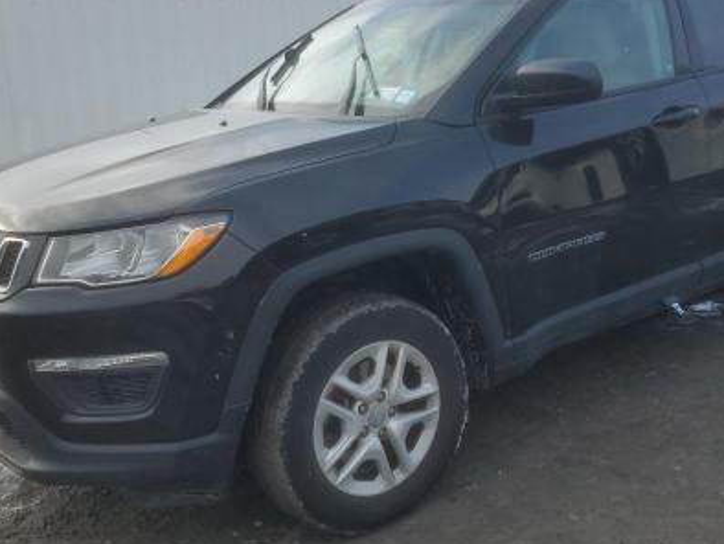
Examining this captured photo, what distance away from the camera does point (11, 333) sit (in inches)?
101

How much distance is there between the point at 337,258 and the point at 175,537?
1112 millimetres

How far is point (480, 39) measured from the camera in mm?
3312

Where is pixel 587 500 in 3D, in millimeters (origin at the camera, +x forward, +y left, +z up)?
(3079, -768, -780)

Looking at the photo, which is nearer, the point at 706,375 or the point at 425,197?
the point at 425,197

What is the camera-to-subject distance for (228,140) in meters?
3.09

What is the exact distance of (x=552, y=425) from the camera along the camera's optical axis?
3690 millimetres

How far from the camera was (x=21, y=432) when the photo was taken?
105 inches

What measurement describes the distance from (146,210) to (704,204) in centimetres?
239

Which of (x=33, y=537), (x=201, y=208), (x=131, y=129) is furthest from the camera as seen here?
(x=131, y=129)

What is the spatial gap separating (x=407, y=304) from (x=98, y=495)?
1.39 meters

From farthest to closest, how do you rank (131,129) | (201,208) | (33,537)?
(131,129), (33,537), (201,208)

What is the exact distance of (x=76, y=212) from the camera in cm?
259

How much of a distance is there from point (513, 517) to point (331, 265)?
1058 millimetres

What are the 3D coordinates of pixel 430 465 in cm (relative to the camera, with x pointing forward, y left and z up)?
(306, -23, -65)

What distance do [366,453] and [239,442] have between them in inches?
16.2

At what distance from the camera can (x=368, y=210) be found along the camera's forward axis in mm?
2815

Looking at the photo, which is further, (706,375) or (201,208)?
(706,375)

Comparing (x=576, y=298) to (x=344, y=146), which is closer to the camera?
(x=344, y=146)

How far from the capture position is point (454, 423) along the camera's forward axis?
3.09 meters

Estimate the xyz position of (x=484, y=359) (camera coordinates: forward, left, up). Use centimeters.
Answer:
(322, -43, -31)

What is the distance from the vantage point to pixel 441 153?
300 cm

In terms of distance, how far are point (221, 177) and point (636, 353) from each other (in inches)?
101
